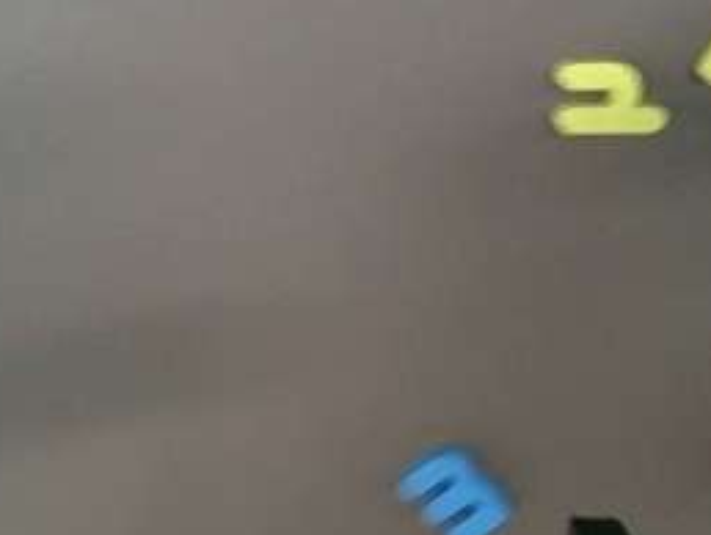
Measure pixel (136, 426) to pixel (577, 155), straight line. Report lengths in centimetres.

~18.2 cm

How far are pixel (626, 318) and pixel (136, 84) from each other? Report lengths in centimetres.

~18.6 cm

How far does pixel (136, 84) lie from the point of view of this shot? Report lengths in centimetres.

~34.2 cm

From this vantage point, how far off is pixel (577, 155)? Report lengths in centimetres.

~35.5 cm

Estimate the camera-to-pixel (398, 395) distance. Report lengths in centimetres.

~38.6 cm

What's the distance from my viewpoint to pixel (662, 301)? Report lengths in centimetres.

~37.5 cm

